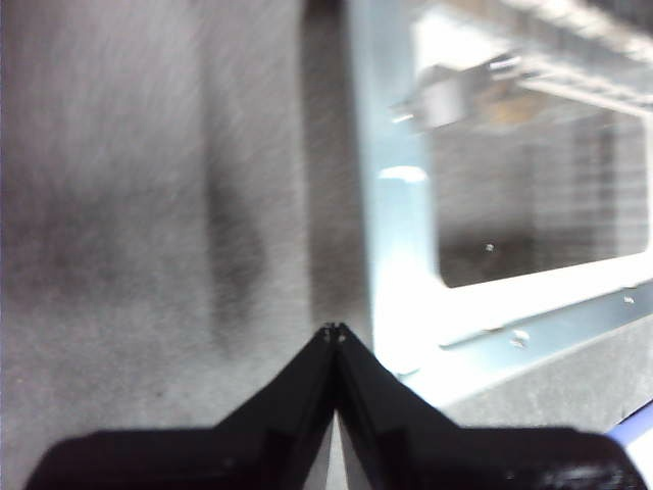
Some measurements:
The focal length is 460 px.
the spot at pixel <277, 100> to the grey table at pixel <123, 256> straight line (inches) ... 3
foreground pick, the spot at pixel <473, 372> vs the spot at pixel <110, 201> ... spot at pixel <110, 201>
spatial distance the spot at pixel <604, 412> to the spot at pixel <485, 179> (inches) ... 9
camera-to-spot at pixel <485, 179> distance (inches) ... 10
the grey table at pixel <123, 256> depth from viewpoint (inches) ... 6
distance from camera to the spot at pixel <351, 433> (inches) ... 4
